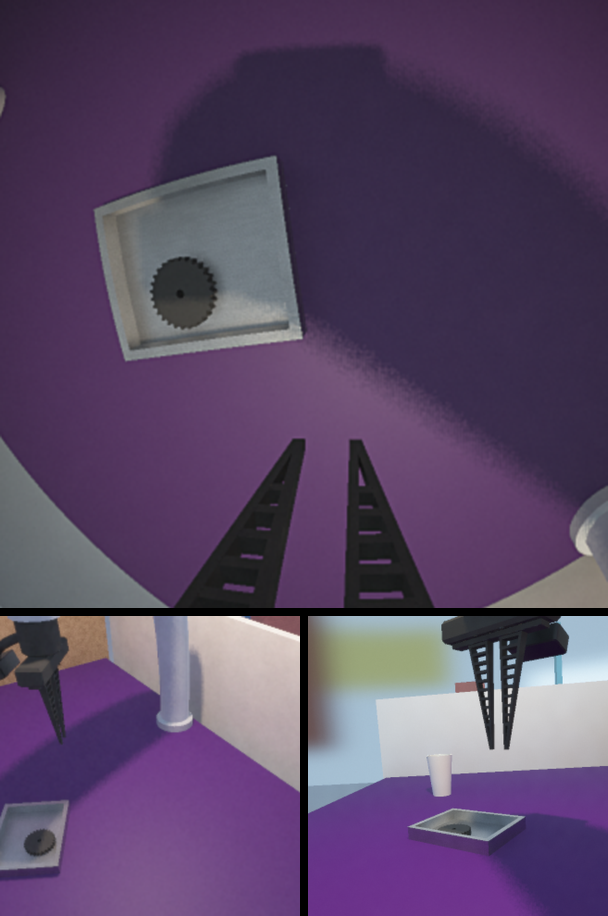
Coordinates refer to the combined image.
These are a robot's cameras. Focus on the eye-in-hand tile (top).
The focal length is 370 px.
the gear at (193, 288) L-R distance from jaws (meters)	left 0.102
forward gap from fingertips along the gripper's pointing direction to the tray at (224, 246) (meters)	0.135
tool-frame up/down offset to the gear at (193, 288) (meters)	up 0.039
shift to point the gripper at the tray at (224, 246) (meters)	left 0.080 / up 0.066
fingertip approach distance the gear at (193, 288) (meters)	0.127
